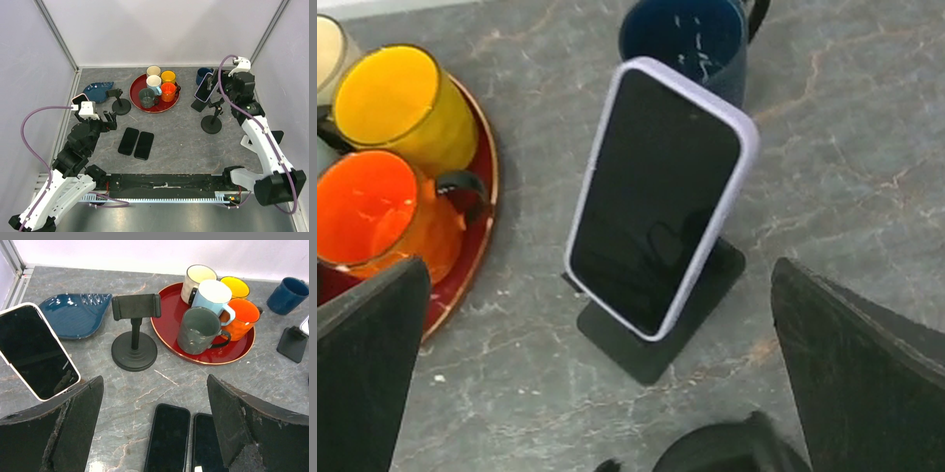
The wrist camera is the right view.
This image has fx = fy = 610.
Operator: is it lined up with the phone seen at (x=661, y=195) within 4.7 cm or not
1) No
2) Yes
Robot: 1) No
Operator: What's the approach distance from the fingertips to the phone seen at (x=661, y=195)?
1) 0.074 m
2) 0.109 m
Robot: 2) 0.109 m
